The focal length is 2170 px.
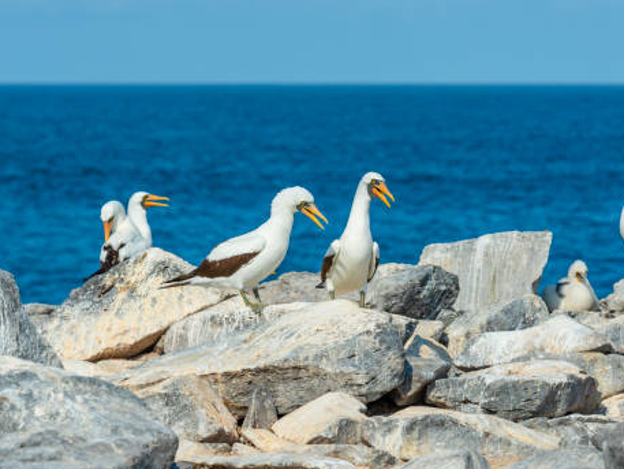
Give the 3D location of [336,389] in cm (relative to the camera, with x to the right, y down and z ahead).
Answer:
(19, 121, 1705)

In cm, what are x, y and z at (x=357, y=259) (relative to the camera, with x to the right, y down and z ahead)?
(43, 24, 2092)

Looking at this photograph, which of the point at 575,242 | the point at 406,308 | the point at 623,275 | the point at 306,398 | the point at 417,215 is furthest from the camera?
the point at 417,215

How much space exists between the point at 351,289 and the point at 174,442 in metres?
8.27

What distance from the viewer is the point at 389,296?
76.6 ft

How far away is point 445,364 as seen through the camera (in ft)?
60.0

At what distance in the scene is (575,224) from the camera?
211 ft

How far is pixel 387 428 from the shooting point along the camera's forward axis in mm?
16022

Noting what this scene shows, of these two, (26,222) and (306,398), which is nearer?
(306,398)

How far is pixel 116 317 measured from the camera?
2218 centimetres

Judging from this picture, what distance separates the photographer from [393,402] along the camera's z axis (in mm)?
18069

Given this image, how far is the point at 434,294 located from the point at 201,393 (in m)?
7.62

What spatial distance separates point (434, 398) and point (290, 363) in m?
1.51

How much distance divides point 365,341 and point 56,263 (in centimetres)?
3547

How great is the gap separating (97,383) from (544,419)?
15.3ft

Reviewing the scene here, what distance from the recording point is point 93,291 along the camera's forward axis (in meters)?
23.5

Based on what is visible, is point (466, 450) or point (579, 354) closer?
point (466, 450)

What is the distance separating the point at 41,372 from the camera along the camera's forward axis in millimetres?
14049

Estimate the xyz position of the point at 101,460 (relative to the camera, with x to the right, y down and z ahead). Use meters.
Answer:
(-1.14, 1.22, 11.72)

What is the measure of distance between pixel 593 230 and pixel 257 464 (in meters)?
47.6

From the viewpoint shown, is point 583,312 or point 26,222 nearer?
point 583,312

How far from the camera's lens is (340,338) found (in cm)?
1711

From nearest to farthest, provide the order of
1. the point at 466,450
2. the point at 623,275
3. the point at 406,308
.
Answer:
the point at 466,450, the point at 406,308, the point at 623,275
